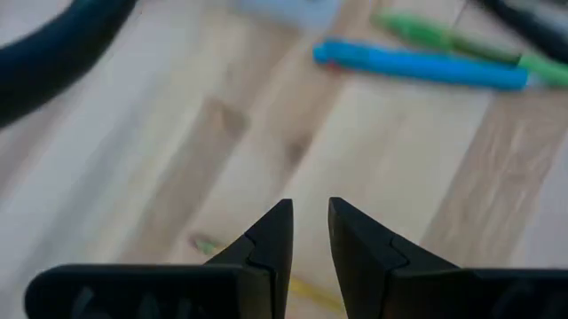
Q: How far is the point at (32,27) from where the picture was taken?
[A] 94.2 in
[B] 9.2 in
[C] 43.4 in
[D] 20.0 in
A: [B] 9.2 in
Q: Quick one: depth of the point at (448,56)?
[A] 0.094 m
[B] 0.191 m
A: [B] 0.191 m
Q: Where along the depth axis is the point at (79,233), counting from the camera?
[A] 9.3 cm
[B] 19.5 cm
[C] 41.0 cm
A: [B] 19.5 cm
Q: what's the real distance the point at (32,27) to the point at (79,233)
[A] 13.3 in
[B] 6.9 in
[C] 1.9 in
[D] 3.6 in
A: [B] 6.9 in
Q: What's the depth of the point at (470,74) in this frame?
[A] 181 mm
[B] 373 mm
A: [A] 181 mm
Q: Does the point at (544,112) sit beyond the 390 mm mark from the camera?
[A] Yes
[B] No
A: [B] No
